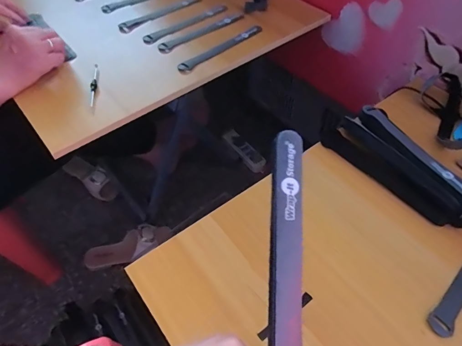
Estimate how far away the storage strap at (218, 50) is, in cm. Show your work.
Edges: (178, 71), (261, 28)
True size ≈ 17.3 cm
Apparent size = √((261 − 178)² + (71 − 28)²) = 93 px
Focal length ≈ 340 px
Distance from the camera = focal length × true size / apparent size = 340 × 17.3 / 93 = 63.2 cm
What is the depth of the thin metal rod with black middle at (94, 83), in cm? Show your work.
Edges: (96, 63), (92, 107)
True size ≈ 7.1 cm
Apparent size = √((96 − 92)² + (107 − 63)²) = 44 px
Distance from the camera = focal length × true size / apparent size = 340 × 7.1 / 44 = 54.9 cm
